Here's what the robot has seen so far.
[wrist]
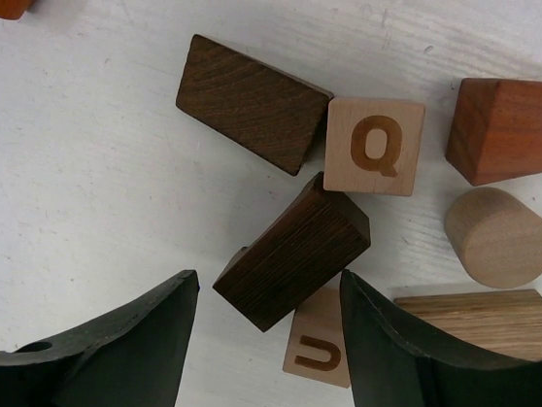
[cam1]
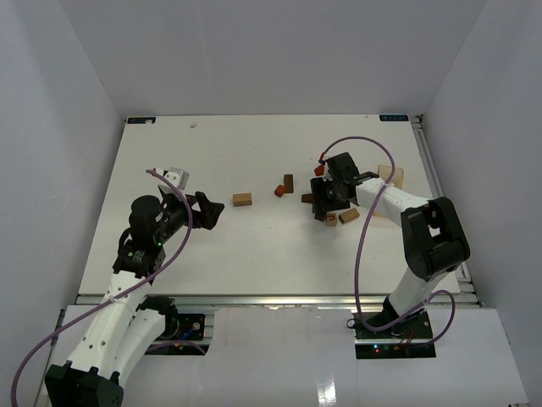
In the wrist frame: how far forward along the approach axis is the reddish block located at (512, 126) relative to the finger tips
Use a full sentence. Looking down the gripper's axis, the fingertips are behind the reddish block located at (512, 126) by 1.4 cm.
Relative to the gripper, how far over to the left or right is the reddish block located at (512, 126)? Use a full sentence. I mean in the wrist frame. Lining my fingers up with the reddish block located at (512, 126) takes a sideways move of 7.3 cm to the right.
